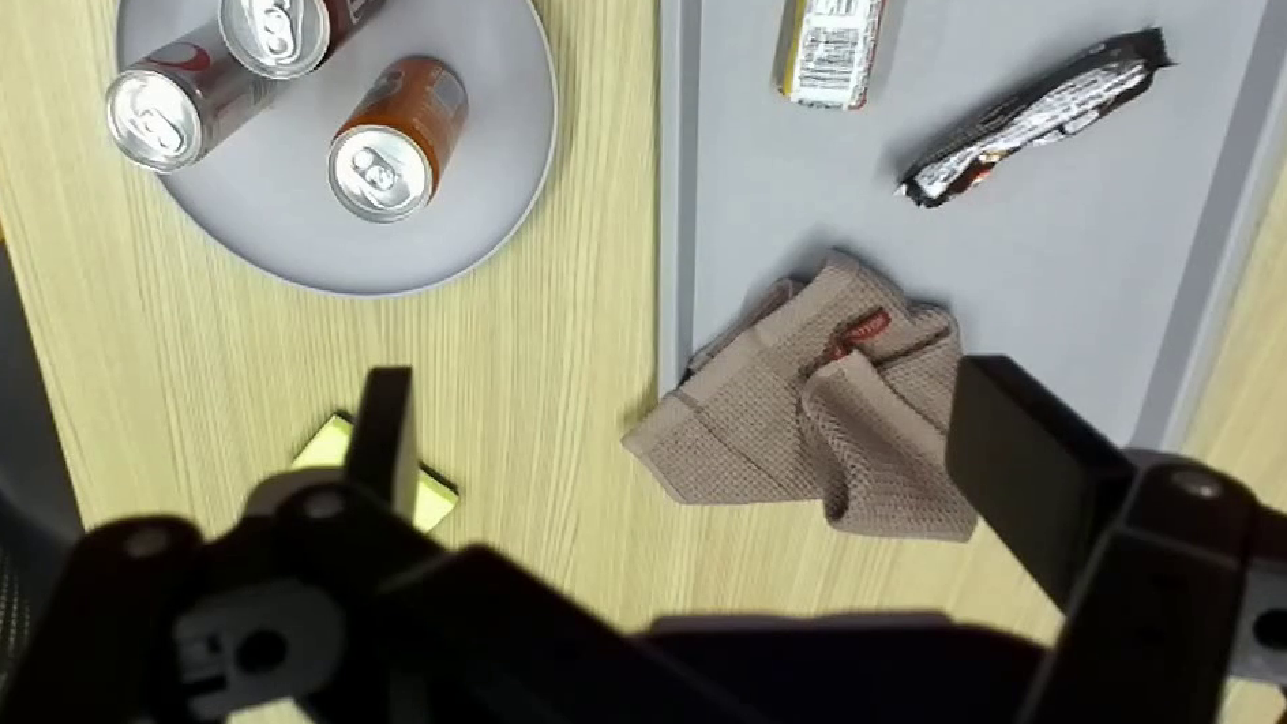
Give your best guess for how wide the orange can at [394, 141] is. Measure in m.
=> 0.052 metres
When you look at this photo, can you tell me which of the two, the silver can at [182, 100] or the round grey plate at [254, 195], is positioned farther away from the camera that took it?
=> The round grey plate
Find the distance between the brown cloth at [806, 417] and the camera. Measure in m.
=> 0.602 metres
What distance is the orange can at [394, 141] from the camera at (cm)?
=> 48.2 centimetres
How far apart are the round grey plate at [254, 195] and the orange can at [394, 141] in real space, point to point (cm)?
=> 18.3 centimetres
